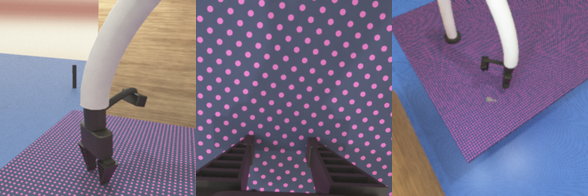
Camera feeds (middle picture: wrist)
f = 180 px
closer to camera: the surface at (257, 174) or the surface at (329, 28)?

surface at (329, 28)

What's the depth to the surface at (235, 42), in cm? Round it. Just the number.

13

what is distance between the surface at (380, 53) and the surface at (335, 81)
[cm] Round it. Just the number.

4

Which of these is closer to the viewer: the surface at (335, 81) or the surface at (212, 0)?

surface at (212, 0)

Depth estimate for the surface at (382, 46), please. [cm] Round it. Just the number.

15

